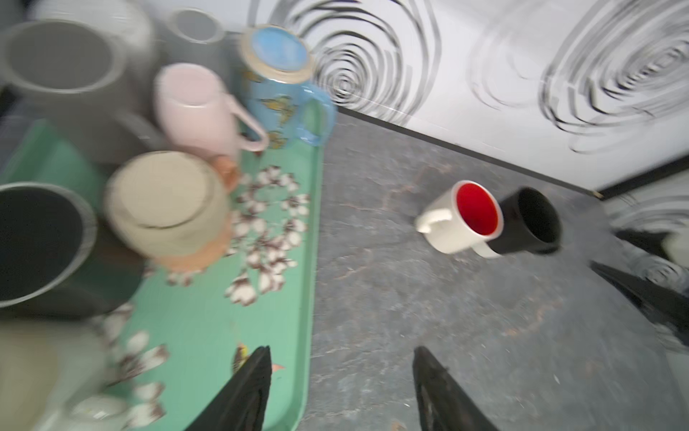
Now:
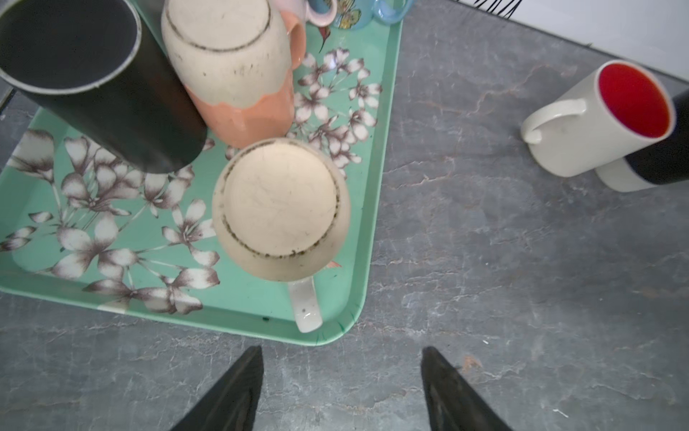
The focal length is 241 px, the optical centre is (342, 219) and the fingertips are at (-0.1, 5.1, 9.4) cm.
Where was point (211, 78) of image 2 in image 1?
[161, 245]
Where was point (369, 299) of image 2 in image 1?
[311, 392]
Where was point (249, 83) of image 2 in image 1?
[194, 241]
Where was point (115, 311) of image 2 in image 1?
out of view
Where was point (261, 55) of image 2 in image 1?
[205, 222]
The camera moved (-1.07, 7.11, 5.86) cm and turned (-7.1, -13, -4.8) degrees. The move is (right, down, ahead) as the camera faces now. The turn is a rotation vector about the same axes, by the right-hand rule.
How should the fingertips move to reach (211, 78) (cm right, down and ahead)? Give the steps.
Match in image 1: (161, 245)
Lens distortion: small, but non-square pixels can throw off triangulation
Depth by eye ≈ 16.0 cm
Right of the camera ≈ -8.7 cm
Down from the camera ≈ -8.7 cm
From the fingertips = (right, down, depth) - fingertips = (-8.7, -8.7, 16.0) - (-0.1, 5.1, 9.4) = (-8.6, -13.8, 6.6) cm
Would closing now pinch that exact spot? no
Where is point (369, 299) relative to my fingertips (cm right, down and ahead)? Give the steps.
Match in image 1: (311, 392)
Lens distortion: small, but non-square pixels can throw off triangulation
Depth by eye ≈ 22.8 cm
Right of the camera ≈ 2.6 cm
Down from the camera ≈ 7.1 cm
From the fingertips = (right, down, depth) - fingertips = (2.6, 7.1, 22.8) - (-0.1, 5.1, 9.4) = (2.7, 2.0, 13.4) cm
Would closing now pinch that exact spot? no
